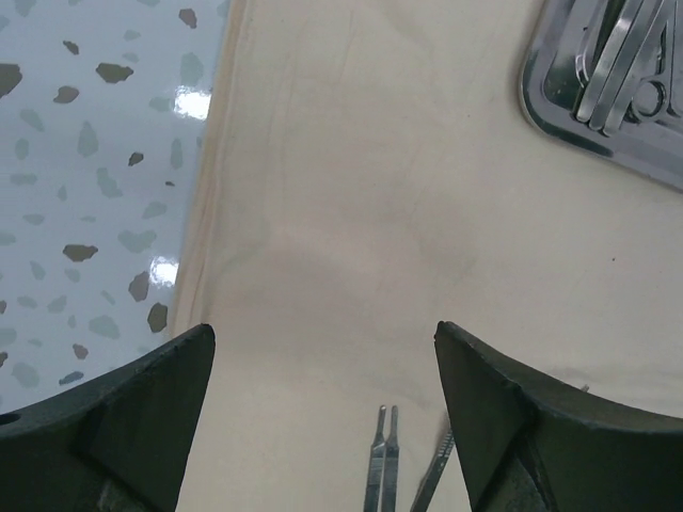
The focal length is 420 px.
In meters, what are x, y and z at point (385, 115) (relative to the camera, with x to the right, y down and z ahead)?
(0.023, -0.087, 0.251)

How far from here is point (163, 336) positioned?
26.8 centimetres

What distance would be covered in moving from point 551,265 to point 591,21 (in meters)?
0.154

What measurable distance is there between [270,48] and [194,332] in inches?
6.98

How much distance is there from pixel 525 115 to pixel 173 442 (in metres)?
0.259

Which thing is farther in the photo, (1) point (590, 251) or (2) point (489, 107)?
(1) point (590, 251)

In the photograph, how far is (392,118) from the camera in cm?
25.2

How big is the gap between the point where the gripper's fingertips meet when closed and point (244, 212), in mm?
131

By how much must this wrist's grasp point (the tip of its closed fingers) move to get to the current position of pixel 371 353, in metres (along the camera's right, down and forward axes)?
(0.024, 0.040, 0.137)

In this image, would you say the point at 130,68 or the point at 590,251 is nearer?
the point at 130,68

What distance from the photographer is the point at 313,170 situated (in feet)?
0.831

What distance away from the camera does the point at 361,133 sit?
0.252 meters

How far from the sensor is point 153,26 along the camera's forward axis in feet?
0.749

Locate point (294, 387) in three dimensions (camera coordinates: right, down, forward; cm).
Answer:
(-3.7, 8.8, 28.6)

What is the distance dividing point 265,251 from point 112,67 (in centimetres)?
13.4

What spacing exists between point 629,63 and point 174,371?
311 millimetres

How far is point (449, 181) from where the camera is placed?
0.868ft

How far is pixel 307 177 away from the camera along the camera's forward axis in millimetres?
254

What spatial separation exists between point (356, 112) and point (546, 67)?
12.2 cm

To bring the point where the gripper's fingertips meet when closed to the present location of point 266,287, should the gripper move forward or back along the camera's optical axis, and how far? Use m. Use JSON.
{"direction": "forward", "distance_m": 0.119}

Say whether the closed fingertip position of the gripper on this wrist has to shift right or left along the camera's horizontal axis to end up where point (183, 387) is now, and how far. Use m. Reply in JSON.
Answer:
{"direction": "left", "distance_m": 0.039}

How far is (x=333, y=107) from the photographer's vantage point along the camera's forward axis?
247 millimetres

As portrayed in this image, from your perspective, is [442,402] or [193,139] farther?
[442,402]

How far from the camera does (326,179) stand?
25.5 centimetres

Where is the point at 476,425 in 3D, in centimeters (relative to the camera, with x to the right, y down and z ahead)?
(3.3, 4.2, 10.5)
